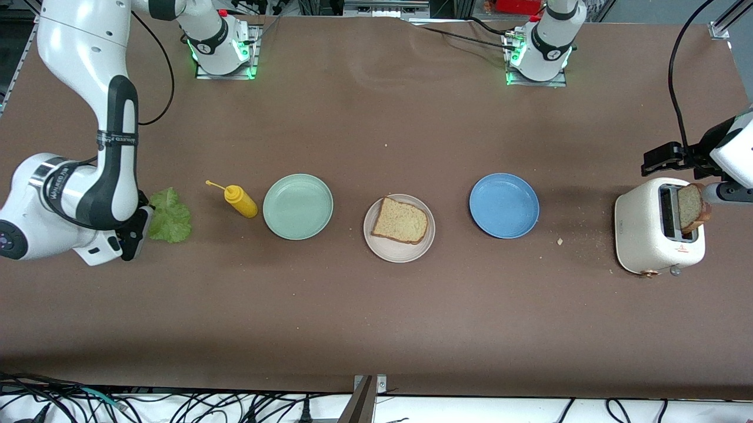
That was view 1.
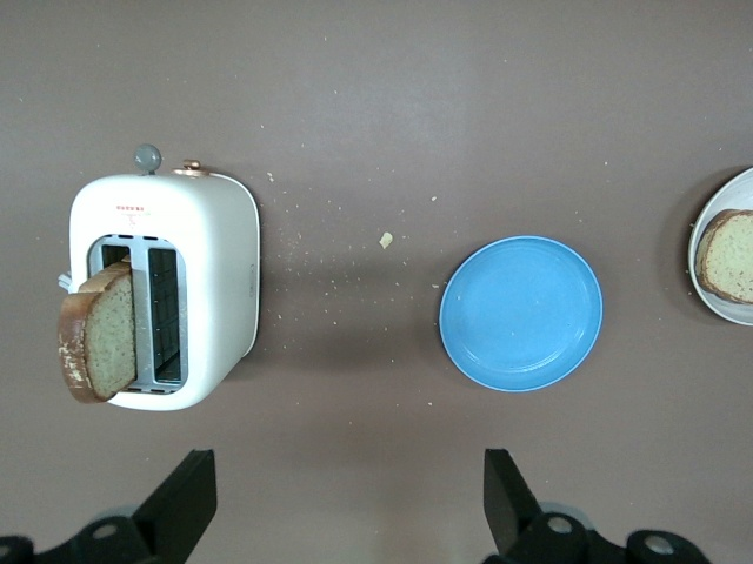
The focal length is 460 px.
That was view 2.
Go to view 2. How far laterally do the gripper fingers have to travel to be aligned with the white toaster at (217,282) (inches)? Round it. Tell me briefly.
6 inches to the left, approximately.
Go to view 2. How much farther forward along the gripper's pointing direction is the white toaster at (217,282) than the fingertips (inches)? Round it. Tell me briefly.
Something like 10 inches.
